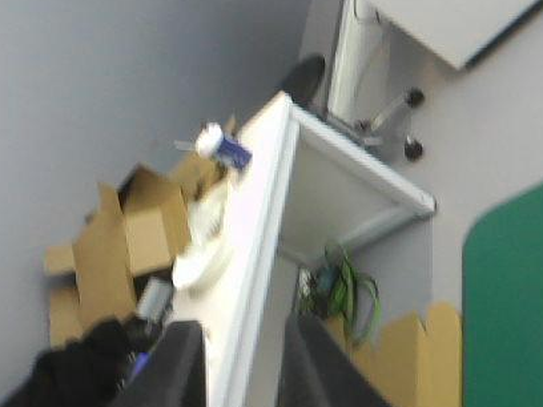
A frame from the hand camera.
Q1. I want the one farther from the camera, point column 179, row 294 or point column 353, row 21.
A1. Point column 353, row 21.

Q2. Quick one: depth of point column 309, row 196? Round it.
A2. 2.1 m.

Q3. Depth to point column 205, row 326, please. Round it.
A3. 1.4 m.

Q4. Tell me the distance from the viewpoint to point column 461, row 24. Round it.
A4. 2.3 m.

